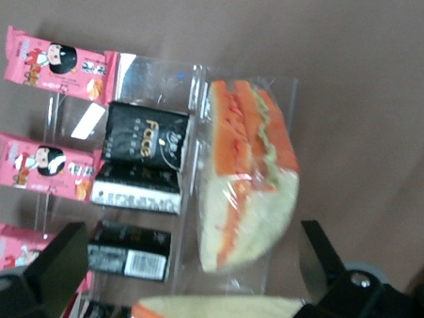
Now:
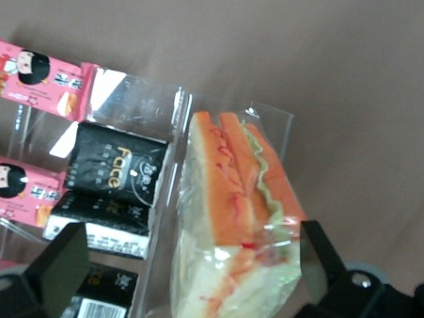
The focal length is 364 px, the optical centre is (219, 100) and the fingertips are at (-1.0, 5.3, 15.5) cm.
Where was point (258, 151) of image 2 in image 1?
[264, 109]
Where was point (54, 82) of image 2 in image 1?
[81, 70]
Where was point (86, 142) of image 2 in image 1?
[119, 118]
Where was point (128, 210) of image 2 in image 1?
[159, 174]
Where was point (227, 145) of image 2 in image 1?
[238, 105]
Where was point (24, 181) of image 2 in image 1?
[63, 160]
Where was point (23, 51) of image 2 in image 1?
[52, 44]
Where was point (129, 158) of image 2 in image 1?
[156, 129]
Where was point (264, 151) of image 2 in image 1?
[270, 110]
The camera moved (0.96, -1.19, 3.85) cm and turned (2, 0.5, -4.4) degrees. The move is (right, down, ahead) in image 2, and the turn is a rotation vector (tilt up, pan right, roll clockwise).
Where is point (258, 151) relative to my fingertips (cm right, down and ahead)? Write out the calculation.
Same point in image 1: (264, 109)
Lens distortion: small
Without the rotation = (264, 109) rotated by (-2, -0.5, 4.4) degrees = (260, 125)
Disparity in y = 125 − 151 = -26 px
Pixels from centre = 125 − 100 = 25 px
Depth = (focal length × move down − pixels from centre × move ahead) / disparity = (364 × (-1.19) − 25 × 3.85) / (-26) = (-433.16 − 96.25) / (-26) = -529.41 / (-26) = 20.4 cm
Right of the camera = (x − centre x) × depth / focal length = (258 − 219) × 20.4 / 364 = 2.2 cm
Down from the camera = (y − centre y) × depth / focal length = (151 − 100) × 20.4 / 364 = 2.9 cm
From the fingertips = (right, down, depth) − fingertips = (2.2, 2.9, 20.4) − (-1.0, 5.3, 15.5) = (3.2, -2.4, 4.9) cm
Between the fingers? no
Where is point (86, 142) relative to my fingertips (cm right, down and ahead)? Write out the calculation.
Same point in image 1: (119, 118)
Lens distortion: small
Without the rotation = (119, 118) rotated by (-2, -0.5, 4.4) degrees = (114, 123)
Disparity in x = 114 − 86 = 28 px
Pixels from centre = 114 − 219 = -105 px
Depth = (focal length × move right − pixels from centre × move ahead) / disparity = (364 × 0.96 − (-105) × 3.85) / 28 = (349.44 − (-404.25)) / 28 = 753.69 / 28 = 26.9 cm
Right of the camera = (x − centre x) × depth / focal length = (86 − 219) × 26.9 / 364 = -9.8 cm
Down from the camera = (y − centre y) × depth / focal length = (142 − 100) × 26.9 / 364 = 3.1 cm
From the fingertips = (right, down, depth) − fingertips = (-9.8, 3.1, 26.9) − (-1.0, 5.3, 15.5) = (-8.8, -2.2, 11.4) cm
Between the fingers? no
